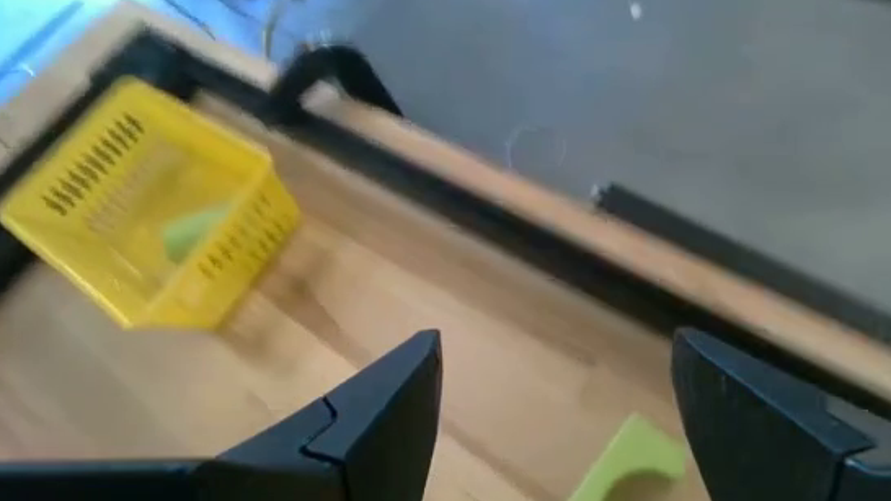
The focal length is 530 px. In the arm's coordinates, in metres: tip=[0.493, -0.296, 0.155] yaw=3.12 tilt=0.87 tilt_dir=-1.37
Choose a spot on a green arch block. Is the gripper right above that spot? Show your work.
Green arch block: pixel (598, 485)
Going straight down, the gripper lands at: (612, 442)
Offset right in the picture ≈ -0.007 m
Offset up in the picture ≈ -0.017 m
Picture right, in the arm's axes = (cos(yaw), sin(yaw)) = (cos(3.12), sin(3.12)) = (-1.000, 0.022)
Picture up, in the arm's axes = (-sin(yaw), cos(yaw)) = (-0.022, -1.000)
Move = offset right × picture right + offset up × picture up = -0.007 × (-1.000, 0.022) + (-0.017) × (-0.022, -1.000) = (0.007, 0.017) m
Goal = tip + move = (0.493, -0.296) + (0.007, 0.017) = (0.500, -0.279) m
Distance to move = √(0.007² + 0.017²) = 0.018 m
Lined up (within 0.02 m)? 0.018 < 0.02, so yes
